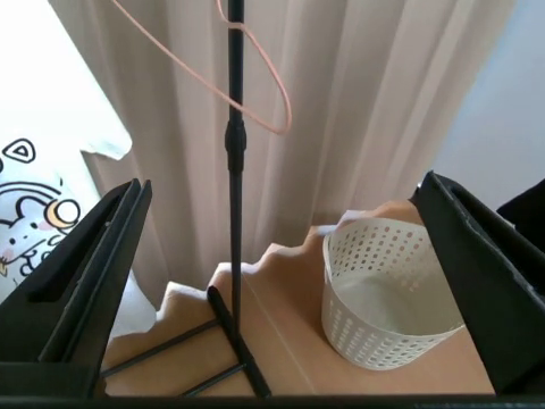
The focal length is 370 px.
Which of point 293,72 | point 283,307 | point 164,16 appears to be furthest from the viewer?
point 283,307

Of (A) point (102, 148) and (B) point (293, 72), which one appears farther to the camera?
(B) point (293, 72)

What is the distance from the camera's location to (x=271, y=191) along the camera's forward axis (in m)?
1.146

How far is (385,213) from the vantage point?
64.01 inches

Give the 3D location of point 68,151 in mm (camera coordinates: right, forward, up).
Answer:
(-304, 542, 79)

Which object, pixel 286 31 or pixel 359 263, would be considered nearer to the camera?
pixel 286 31

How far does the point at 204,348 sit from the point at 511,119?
1.202 metres

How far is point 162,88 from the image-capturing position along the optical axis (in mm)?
703

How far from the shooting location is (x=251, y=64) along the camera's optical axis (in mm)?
788

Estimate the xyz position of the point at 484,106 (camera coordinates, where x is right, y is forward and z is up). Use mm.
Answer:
(694, 1259, 324)

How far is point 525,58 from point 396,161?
1.582ft

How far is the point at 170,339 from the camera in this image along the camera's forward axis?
1180 mm

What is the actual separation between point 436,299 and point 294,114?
2.371 ft

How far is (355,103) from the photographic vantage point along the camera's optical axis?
103.8 centimetres

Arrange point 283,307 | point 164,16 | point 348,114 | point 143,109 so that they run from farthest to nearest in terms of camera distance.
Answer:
point 283,307 → point 348,114 → point 143,109 → point 164,16

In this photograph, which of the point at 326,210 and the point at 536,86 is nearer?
the point at 536,86

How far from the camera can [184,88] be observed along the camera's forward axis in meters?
0.721

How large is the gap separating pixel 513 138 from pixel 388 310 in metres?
0.685

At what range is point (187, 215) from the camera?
3.263 ft

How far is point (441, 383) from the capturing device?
3.826 feet

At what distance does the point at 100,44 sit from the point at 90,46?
0.072 ft

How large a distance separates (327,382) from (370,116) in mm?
809

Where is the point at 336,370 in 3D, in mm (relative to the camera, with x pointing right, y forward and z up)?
(196, 1167, -515)
